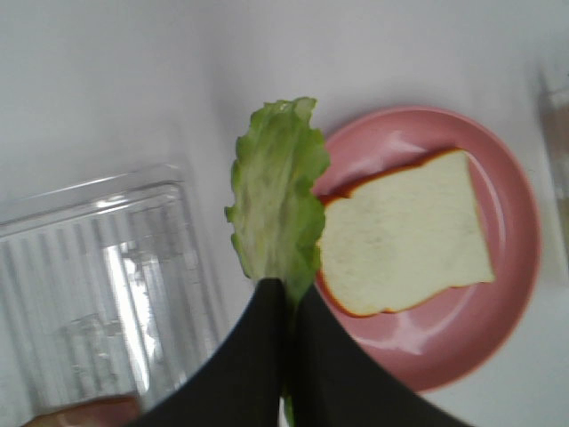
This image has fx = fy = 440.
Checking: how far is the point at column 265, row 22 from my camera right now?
32.6 cm
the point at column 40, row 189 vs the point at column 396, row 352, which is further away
the point at column 396, row 352
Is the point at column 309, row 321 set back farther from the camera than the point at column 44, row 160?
no
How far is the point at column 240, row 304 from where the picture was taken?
32.1 cm
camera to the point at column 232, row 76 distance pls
32.0 cm
